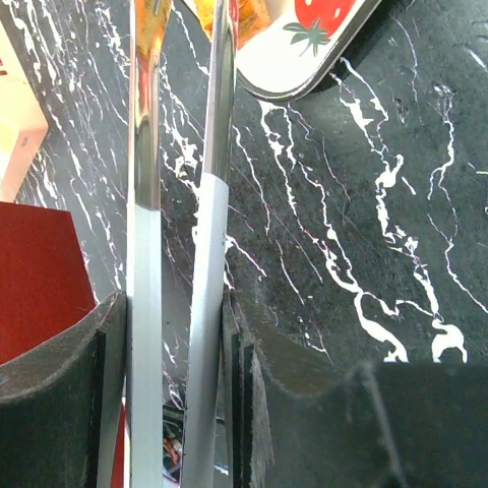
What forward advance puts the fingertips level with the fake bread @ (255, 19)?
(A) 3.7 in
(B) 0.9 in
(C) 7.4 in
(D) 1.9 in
(C)
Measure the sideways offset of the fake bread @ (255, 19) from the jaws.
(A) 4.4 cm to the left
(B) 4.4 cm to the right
(B)
